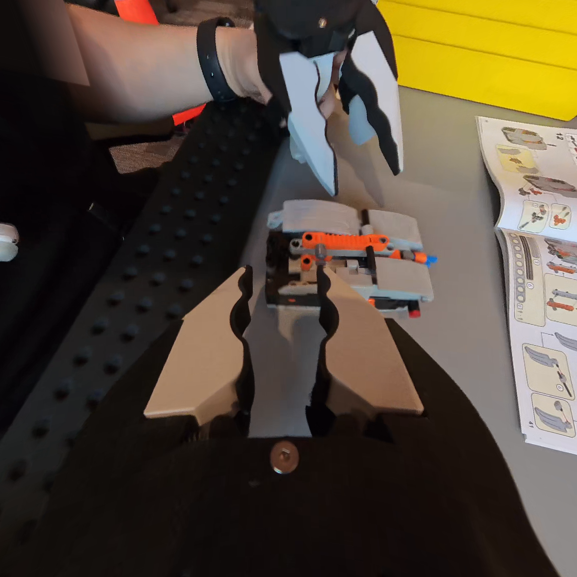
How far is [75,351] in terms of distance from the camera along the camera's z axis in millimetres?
164

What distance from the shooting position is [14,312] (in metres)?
0.18

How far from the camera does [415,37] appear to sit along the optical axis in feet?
0.94

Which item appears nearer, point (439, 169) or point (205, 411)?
point (205, 411)

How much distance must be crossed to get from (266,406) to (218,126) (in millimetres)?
280

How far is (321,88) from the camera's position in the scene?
0.674ft

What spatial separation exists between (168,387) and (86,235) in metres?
0.22

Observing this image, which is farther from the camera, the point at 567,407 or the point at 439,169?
the point at 439,169

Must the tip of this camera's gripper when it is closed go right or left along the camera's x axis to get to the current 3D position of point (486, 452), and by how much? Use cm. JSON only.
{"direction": "right", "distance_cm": 4.6}

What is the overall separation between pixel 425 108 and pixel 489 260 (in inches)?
9.04

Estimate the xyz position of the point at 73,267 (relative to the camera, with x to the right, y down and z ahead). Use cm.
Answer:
(-18.5, -1.8, 20.8)

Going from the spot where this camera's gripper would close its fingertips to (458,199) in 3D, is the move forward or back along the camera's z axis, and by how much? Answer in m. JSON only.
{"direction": "forward", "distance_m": 0.103}

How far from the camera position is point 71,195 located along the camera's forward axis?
21.7 centimetres

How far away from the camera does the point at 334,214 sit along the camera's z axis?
163mm

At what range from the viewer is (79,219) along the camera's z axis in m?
0.22

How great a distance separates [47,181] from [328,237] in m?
0.24

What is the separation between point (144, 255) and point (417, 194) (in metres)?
0.27

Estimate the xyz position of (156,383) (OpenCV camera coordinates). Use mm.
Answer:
(-38, 27, 69)

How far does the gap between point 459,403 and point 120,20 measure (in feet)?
1.36

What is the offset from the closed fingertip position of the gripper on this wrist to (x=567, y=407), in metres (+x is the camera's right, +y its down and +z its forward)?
(0.206, 0.101, 0.024)

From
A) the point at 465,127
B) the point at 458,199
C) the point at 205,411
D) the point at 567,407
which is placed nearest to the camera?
the point at 205,411

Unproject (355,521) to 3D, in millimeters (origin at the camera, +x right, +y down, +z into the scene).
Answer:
(11, 40, 42)

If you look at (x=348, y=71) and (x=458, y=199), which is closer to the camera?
(x=348, y=71)

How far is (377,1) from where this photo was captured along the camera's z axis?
260 millimetres

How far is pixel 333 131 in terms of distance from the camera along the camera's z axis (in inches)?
11.58

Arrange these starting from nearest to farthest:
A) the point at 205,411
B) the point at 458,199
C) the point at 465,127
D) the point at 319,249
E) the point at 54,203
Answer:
the point at 205,411 < the point at 319,249 < the point at 54,203 < the point at 458,199 < the point at 465,127

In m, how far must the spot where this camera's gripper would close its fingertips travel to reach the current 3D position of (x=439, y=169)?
0.24
